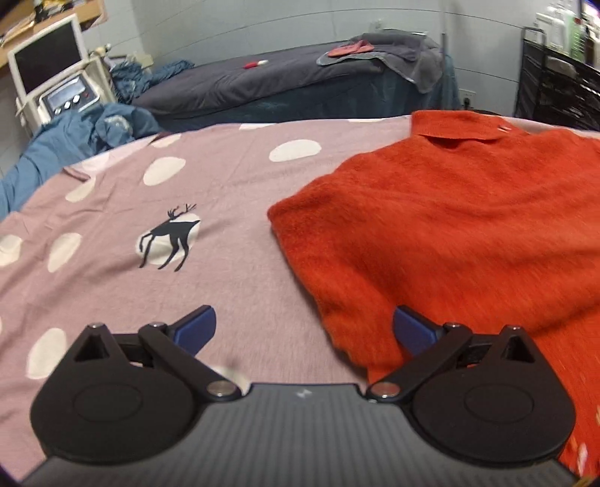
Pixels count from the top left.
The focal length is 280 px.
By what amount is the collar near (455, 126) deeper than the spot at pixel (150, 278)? approximately 0.045 m
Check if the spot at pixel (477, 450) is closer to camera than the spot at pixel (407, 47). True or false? true
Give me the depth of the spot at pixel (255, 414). approximately 0.053 m
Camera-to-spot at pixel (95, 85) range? approximately 0.730 m
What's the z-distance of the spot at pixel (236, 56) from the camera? approximately 1.515 m
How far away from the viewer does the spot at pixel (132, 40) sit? approximately 1.561 m
